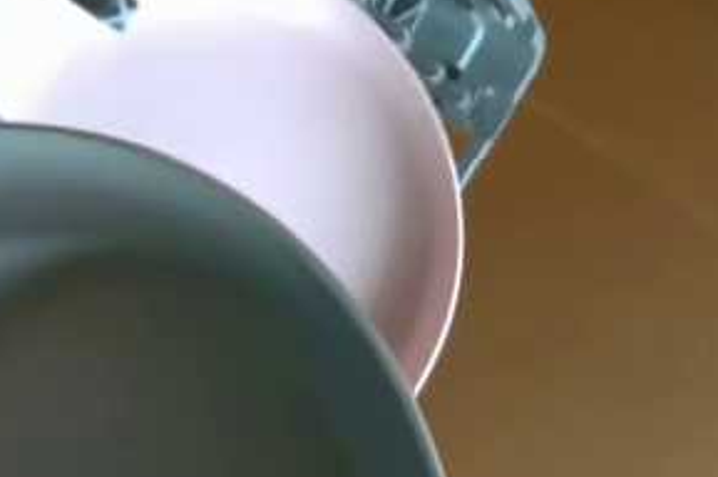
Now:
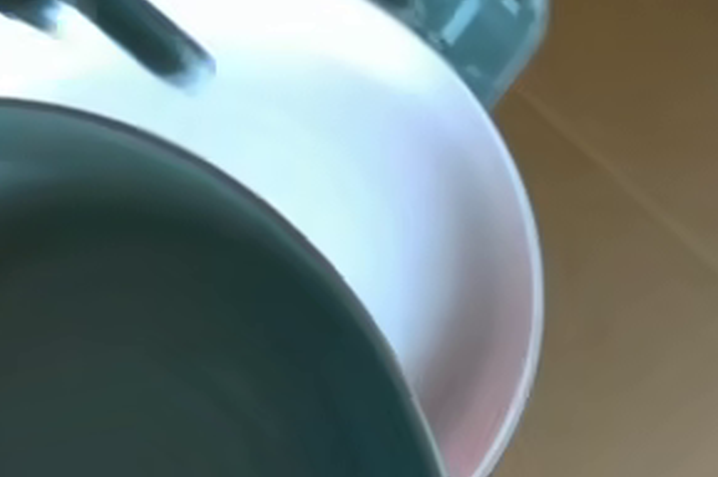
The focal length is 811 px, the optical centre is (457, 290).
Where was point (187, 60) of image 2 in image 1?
[120, 4]
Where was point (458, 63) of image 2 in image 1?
[472, 81]
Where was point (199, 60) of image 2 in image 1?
[124, 7]
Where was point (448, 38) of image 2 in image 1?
[460, 64]
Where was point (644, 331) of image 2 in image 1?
[716, 342]
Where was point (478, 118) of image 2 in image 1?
[377, 41]
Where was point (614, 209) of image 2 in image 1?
[669, 225]
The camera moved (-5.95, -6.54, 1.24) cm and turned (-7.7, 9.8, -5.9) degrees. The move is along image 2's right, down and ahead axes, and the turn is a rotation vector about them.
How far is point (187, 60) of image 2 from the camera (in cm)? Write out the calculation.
Same point in image 1: (120, 4)
Lens distortion: small
Corrected for the turn = (120, 4) rotated by (7.7, -9.8, 5.9) degrees = (-43, -207)
Parallax in y = -207 - 60 = -267 px
Pixels from centre = -207 - 290 = -497 px
Depth = (focal length * move down - pixels from centre * move ahead) / parallax = (811 * (-6.54) - (-497) * 1.24) / (-267) = (-5303.94 - (-616.28)) / (-267) = -4687.66 / (-267) = 17.6 cm
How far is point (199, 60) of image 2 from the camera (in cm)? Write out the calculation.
Same point in image 1: (124, 7)
Lens distortion: small
Corrected for the turn = (124, 7) rotated by (7.7, -9.8, 5.9) degrees = (-38, -203)
Parallax in y = -203 - 60 = -263 px
Pixels from centre = -203 - 290 = -493 px
Depth = (focal length * move down - pixels from centre * move ahead) / parallax = (811 * (-6.54) - (-493) * 1.24) / (-263) = (-5303.94 - (-611.32)) / (-263) = -4692.62 / (-263) = 17.8 cm
